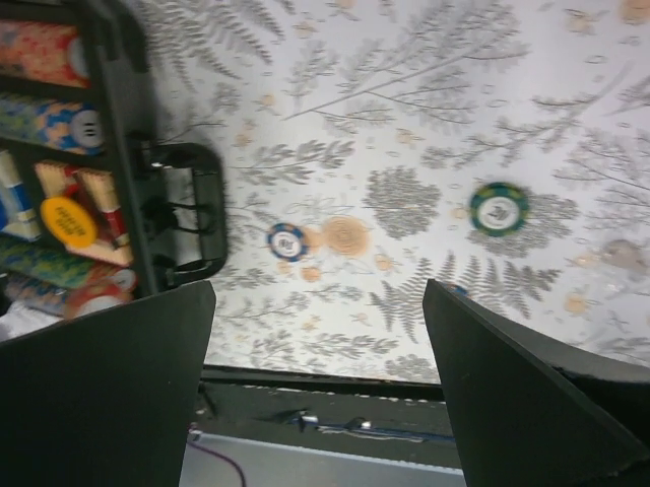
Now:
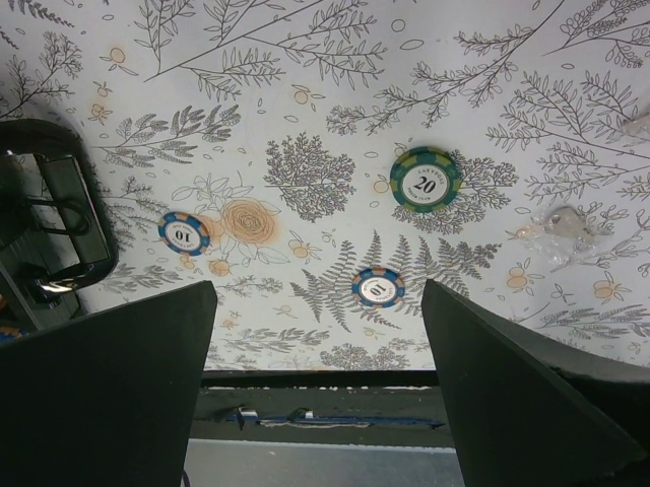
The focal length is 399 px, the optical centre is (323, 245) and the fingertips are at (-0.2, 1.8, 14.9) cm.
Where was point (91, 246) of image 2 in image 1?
[213, 245]
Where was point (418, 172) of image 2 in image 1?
[493, 203]
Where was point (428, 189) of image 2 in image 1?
[500, 217]
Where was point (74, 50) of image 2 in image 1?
[236, 95]
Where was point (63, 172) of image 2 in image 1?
[207, 185]
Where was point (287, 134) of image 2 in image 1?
[388, 166]
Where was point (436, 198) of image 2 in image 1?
[507, 225]
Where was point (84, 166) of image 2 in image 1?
[220, 182]
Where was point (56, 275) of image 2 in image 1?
[182, 267]
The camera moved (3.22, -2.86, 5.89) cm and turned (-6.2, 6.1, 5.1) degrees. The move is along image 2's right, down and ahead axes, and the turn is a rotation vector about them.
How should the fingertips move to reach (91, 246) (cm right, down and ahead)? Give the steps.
Match in image 1: (213, 245)
Lens distortion: small
With the camera's turn undone = (213, 245) rotated by (6.2, -6.1, -5.1) degrees = (164, 213)
Shift in x = 164 - 91 = 73 px
Pixels from centre = 164 - 323 = -159 px
Depth = (focal length × move right - pixels from centre × move ahead) / shift = (399 × 3.22 - (-159) × 5.89) / 73 = (1284.78 - (-936.51)) / 73 = 2221.29 / 73 = 30.4 cm
Right of the camera = (x - centre x) × depth / focal length = (91 - 323) × 30.4 / 399 = -17.7 cm
Down from the camera = (y - centre y) × depth / focal length = (246 - 245) × 30.4 / 399 = 0.1 cm
Offset = (right, down, depth) - fingertips = (-17.7, 0.1, 30.4) - (-0.2, 1.8, 14.9) = (-17.5, -1.7, 15.5) cm
Is that point where the fingertips would close? no
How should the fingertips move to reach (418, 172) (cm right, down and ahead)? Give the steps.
Match in image 1: (493, 203)
Lens distortion: small
With the camera's turn undone = (493, 203) rotated by (6.2, -6.1, -5.1) degrees = (441, 148)
Shift in y = 148 - 172 = -24 px
Pixels from centre = 148 - 245 = -97 px
Depth = (focal length × move down - pixels from centre × move ahead) / shift = (399 × (-2.86) - (-97) × 5.89) / (-24) = (-1141.14 - (-571.33)) / (-24) = -569.81 / (-24) = 23.7 cm
Right of the camera = (x - centre x) × depth / focal length = (418 - 323) × 23.7 / 399 = 5.6 cm
Down from the camera = (y - centre y) × depth / focal length = (172 - 245) × 23.7 / 399 = -4.3 cm
Offset = (right, down, depth) - fingertips = (5.6, -4.3, 23.7) - (-0.2, 1.8, 14.9) = (5.8, -6.1, 8.8) cm
Is that point where the fingertips would close? no
